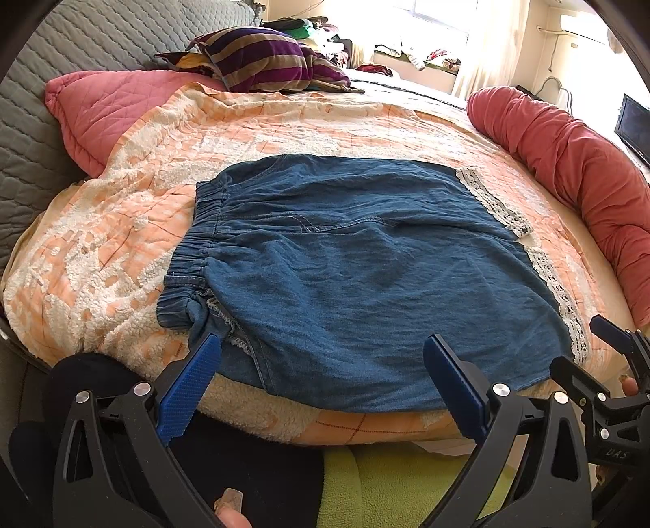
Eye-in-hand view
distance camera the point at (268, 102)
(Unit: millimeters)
504 mm
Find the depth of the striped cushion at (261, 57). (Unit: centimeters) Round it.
51 cm
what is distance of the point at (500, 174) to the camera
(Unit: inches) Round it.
19 in
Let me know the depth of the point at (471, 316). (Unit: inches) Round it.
8 in
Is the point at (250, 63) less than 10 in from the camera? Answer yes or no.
no
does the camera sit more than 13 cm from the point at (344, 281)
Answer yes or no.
yes
